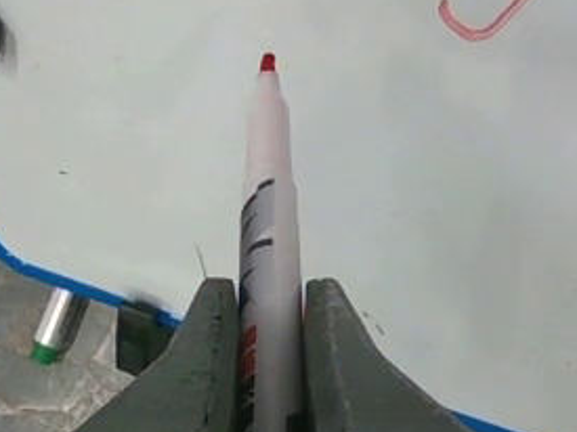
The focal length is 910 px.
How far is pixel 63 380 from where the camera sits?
343 mm

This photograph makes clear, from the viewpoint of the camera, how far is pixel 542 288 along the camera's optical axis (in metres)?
0.25

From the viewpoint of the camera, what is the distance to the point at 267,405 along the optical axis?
11.1 centimetres

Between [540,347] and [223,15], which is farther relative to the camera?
[540,347]

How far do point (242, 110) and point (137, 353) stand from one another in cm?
11.4

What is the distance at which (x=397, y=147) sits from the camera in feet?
0.79

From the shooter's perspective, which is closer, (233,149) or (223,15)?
(223,15)

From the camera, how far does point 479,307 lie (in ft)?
0.87

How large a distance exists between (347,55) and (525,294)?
0.09 meters

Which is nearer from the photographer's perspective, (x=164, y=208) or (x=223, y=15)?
(x=223, y=15)

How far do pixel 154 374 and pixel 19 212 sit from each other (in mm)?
217

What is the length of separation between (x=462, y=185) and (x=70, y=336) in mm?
173

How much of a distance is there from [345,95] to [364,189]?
30 millimetres

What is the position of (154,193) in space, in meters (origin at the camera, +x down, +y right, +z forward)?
(-0.007, -0.041, 0.280)

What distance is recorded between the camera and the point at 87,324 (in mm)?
343

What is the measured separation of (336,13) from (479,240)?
0.246 feet

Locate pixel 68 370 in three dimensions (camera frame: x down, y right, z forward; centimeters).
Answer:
(5.8, -8.3, 34.3)

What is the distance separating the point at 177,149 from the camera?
10.49 inches

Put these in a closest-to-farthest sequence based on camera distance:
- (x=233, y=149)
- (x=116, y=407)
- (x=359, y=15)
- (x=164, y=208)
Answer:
(x=116, y=407), (x=359, y=15), (x=233, y=149), (x=164, y=208)

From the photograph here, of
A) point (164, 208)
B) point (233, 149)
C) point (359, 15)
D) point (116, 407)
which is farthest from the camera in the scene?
point (164, 208)

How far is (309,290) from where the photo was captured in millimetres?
140

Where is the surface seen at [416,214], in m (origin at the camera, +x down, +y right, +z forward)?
(0.000, 0.036, 0.252)

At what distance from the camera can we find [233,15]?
232mm
